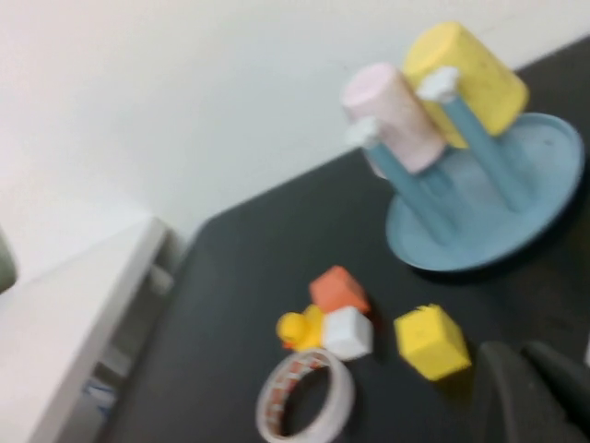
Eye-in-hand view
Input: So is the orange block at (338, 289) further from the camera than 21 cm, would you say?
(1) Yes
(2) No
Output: (1)
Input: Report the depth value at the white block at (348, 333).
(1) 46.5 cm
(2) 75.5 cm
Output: (1)
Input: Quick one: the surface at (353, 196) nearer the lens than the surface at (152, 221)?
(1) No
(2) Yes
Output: (2)
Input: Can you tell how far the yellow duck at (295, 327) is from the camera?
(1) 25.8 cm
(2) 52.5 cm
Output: (2)
